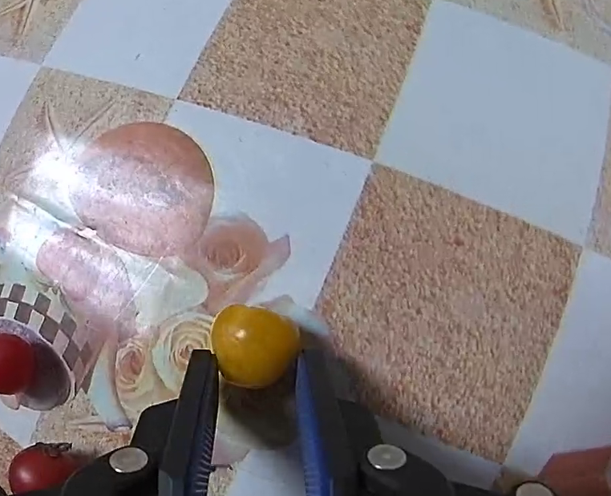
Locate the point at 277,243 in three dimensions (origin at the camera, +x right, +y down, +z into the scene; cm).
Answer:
(-0.8, -0.1, 13.7)

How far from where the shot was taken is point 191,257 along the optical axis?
0.458 feet

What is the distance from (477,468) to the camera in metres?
0.118

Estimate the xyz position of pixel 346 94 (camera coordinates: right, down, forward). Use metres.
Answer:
(0.013, -0.046, 0.143)

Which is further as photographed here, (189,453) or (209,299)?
(209,299)

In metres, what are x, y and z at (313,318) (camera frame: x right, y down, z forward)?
(0.002, 0.019, 0.132)

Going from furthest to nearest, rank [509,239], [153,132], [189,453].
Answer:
1. [153,132]
2. [509,239]
3. [189,453]

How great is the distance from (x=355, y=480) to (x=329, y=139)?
95mm

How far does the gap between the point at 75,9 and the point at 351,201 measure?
137mm

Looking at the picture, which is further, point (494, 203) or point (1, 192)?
point (1, 192)

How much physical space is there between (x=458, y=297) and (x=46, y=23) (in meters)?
0.186

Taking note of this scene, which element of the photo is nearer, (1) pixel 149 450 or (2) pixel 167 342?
(1) pixel 149 450

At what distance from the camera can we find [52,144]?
155mm

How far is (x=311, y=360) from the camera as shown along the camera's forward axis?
0.117m

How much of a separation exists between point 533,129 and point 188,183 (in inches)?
4.16

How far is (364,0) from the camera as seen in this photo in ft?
0.489

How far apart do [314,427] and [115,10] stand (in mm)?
163

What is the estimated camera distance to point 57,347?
0.461ft

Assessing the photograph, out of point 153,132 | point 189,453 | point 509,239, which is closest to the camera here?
point 189,453

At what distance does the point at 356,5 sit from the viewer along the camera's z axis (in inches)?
5.86

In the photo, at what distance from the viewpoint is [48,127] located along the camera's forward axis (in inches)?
6.18

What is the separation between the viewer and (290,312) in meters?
0.133

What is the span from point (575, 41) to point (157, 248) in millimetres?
152
